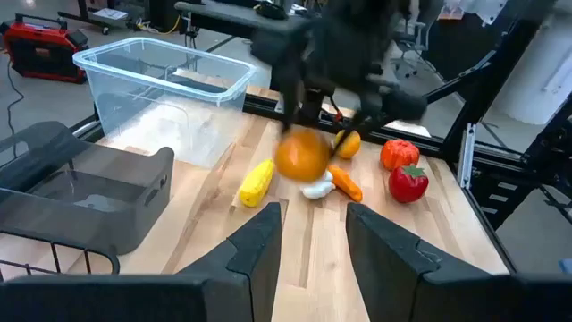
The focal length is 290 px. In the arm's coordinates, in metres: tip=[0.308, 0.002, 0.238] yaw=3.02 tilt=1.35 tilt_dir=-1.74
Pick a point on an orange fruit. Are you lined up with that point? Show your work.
Orange fruit: pixel (302, 151)
Going straight down, the gripper lands: below the picture
Gap right in the picture ≈ 0.018 m
Gap up in the picture ≈ 0.171 m
Picture right, in the arm's axes = (cos(yaw), sin(yaw)) = (cos(3.02), sin(3.02)) = (-0.993, 0.121)
Picture up, in the arm's axes = (-sin(yaw), cos(yaw)) = (-0.121, -0.993)
Move = gap right * picture right + gap up * picture up = 0.018 * (-0.993, 0.121) + 0.171 * (-0.121, -0.993) = (-0.039, -0.168) m
New position = tip + move = (0.308, 0.002) + (-0.039, -0.168) = (0.269, -0.166) m
Length of the move = sqrt((-0.039)^2 + (-0.168)^2) = 0.172 m
Lined up (within 0.02 m)? 0.172 >= 0.02, so no
